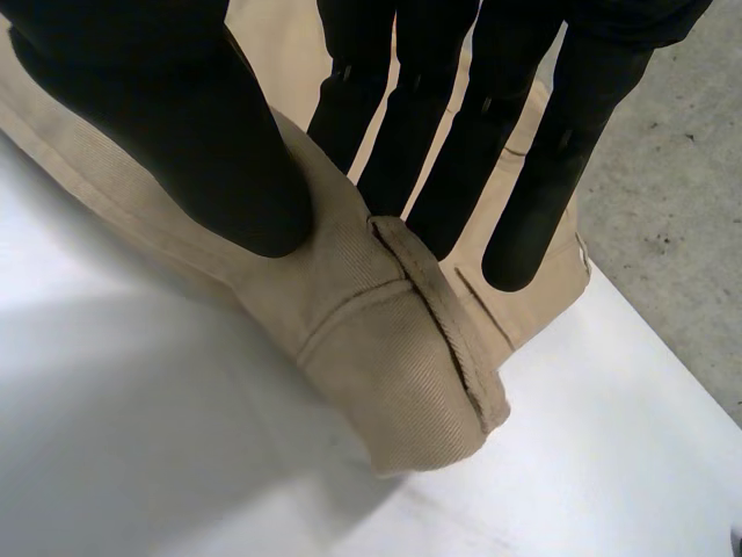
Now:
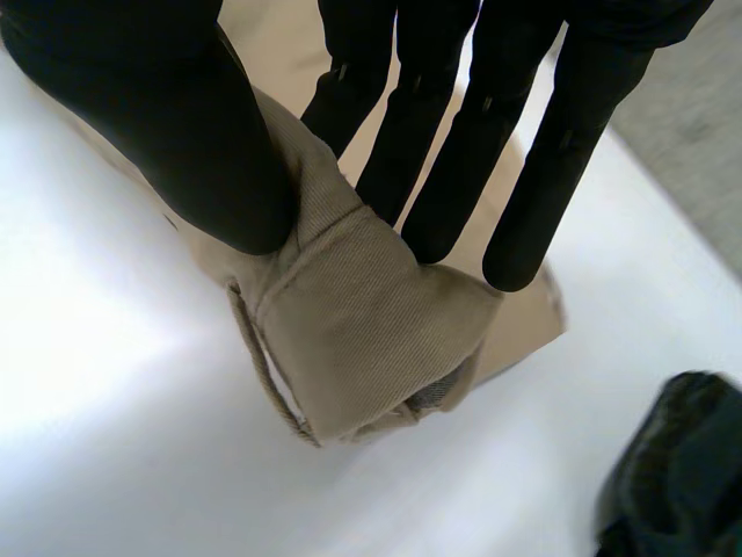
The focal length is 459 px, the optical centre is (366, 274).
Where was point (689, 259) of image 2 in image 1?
[676, 374]
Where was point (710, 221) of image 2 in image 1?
[682, 334]
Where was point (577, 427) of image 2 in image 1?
out of view
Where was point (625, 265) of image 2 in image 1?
[635, 378]
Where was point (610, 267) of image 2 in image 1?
[625, 380]
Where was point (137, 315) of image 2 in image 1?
out of view
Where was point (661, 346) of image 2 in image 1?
[704, 483]
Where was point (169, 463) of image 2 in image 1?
out of view
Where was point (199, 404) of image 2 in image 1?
out of view
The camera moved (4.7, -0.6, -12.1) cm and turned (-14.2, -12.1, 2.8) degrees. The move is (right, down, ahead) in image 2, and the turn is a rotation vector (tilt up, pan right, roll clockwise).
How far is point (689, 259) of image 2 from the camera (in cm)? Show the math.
Match in image 1: (676, 374)
Lens distortion: small
Corrected for the turn = (676, 374) rotated by (14.2, 12.1, -2.8) degrees = (837, 246)
Shift in x = 837 - 689 = 148 px
Pixels from centre = 837 - 366 = 471 px
Depth = (focal length * move right - pixels from centre * move ahead) / shift = (459 * 4.7 - 471 * (-12.1)) / 148 = (2157.3 - (-5699.1)) / 148 = 7856.4 / 148 = 53.1 cm
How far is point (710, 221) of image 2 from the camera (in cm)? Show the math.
Match in image 1: (682, 334)
Lens distortion: small
Corrected for the turn = (682, 334) rotated by (14.2, 12.1, -2.8) degrees = (854, 198)
Shift in x = 854 - 710 = 144 px
Pixels from centre = 854 - 366 = 488 px
Depth = (focal length * move right - pixels from centre * move ahead) / shift = (459 * 4.7 - 488 * (-12.1)) / 144 = (2157.3 - (-5904.8)) / 144 = 8062.1 / 144 = 56.0 cm
